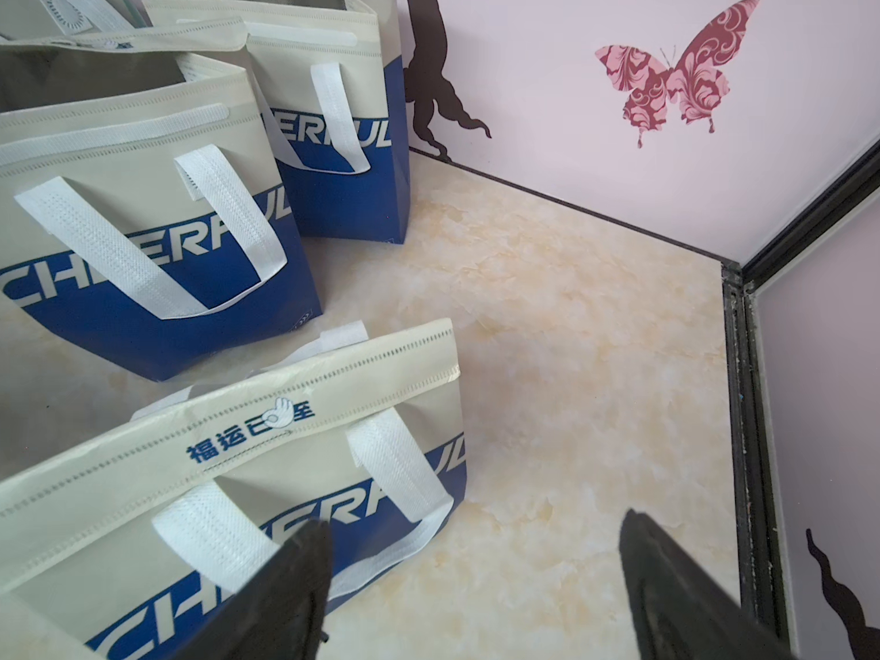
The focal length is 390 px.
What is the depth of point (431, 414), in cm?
22.3
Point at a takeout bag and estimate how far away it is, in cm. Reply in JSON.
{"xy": [115, 203], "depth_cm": 26.1}
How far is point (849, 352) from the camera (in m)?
0.46
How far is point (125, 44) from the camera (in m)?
0.24
